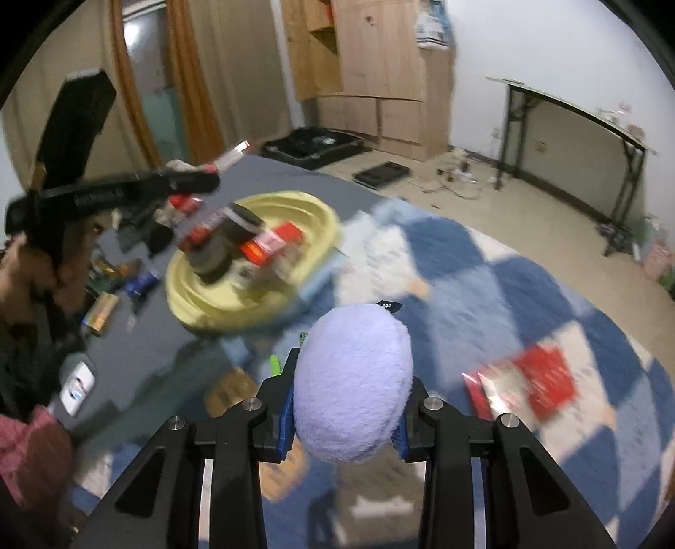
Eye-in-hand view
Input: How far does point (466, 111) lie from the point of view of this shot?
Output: 142.0 centimetres
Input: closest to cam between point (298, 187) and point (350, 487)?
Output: point (350, 487)
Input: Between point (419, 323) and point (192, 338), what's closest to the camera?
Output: point (419, 323)
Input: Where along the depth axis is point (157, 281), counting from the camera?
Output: 44.1 centimetres
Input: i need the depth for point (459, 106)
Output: 143.4 centimetres
